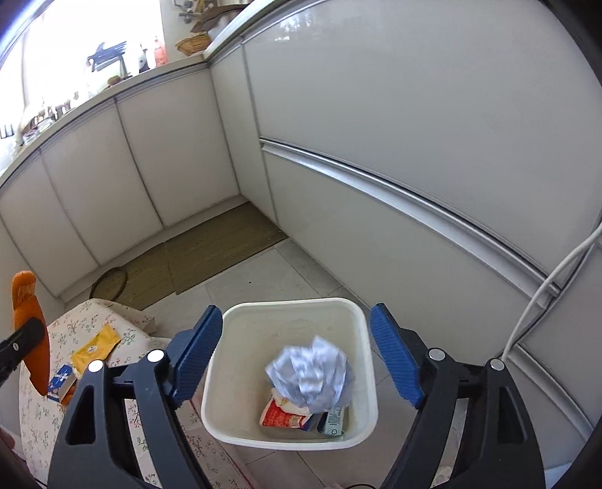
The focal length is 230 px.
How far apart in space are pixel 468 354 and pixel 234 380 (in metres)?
0.399

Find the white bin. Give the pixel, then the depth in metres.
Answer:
[363,376], 0.270 metres

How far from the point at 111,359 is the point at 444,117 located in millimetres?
626

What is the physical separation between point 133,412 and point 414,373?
39.2cm

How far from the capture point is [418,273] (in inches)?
13.11

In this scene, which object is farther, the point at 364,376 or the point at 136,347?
the point at 136,347

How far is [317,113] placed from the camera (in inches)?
14.20

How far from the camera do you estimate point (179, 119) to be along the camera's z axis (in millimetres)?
740

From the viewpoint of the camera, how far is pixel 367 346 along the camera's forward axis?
28.3 centimetres

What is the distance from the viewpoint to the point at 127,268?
35.52 inches

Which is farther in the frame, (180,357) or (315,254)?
(315,254)

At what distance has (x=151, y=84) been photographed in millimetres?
590

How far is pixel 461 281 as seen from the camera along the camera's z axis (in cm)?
25.9

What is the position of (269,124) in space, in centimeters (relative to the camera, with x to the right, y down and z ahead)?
(-6.7, -31.6, 52.6)

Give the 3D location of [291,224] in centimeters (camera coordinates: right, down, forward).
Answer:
(-1.5, -7.4, 70.9)

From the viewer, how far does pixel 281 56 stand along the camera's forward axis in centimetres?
34.1

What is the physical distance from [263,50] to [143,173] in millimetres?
700

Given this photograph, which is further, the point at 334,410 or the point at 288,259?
the point at 288,259
